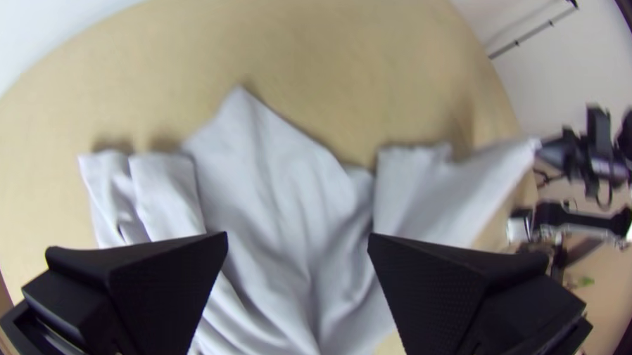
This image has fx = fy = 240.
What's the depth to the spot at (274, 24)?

about 28.6 centimeters

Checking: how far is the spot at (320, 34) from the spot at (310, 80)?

about 8.9 centimeters

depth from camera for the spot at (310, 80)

about 29.2 centimeters

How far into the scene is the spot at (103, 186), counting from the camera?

about 18.9 centimeters

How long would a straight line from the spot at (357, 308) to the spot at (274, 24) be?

about 39.5 centimeters

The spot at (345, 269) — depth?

about 27.7 centimeters

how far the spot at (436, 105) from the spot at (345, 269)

about 31.1 centimeters

